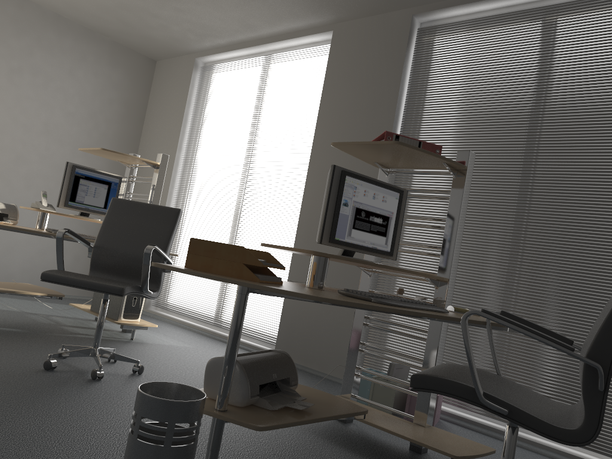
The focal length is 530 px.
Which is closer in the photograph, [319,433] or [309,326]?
[319,433]

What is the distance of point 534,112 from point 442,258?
1439mm

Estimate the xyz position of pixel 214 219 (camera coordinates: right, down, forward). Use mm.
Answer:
(-965, -111, 5612)

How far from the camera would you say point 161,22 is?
537 centimetres

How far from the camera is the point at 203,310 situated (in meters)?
5.31

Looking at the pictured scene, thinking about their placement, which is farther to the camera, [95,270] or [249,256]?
[95,270]

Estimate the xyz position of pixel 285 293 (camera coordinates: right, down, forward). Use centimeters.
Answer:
(-7, 21, 170)

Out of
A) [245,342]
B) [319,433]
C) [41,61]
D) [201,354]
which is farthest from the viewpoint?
[41,61]

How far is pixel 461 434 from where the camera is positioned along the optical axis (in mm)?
3176

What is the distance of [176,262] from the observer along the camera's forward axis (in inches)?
233

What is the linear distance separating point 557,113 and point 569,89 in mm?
159

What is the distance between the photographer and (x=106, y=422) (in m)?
2.30

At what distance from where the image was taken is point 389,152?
266cm

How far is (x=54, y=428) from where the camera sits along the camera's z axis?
2.13m

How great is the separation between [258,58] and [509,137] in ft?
9.35

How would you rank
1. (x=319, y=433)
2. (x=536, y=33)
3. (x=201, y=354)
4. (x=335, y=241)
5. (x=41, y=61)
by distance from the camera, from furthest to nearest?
(x=41, y=61) > (x=201, y=354) > (x=536, y=33) > (x=319, y=433) > (x=335, y=241)

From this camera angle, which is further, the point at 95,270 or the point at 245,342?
the point at 245,342

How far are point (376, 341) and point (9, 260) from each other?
155 inches

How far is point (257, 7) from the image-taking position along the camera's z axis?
468cm

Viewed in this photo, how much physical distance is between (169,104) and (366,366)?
12.8ft

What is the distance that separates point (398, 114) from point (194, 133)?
266 cm

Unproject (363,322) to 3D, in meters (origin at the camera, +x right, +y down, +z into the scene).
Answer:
(0.32, 0.52, 2.99)

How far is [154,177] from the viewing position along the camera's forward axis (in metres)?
4.60
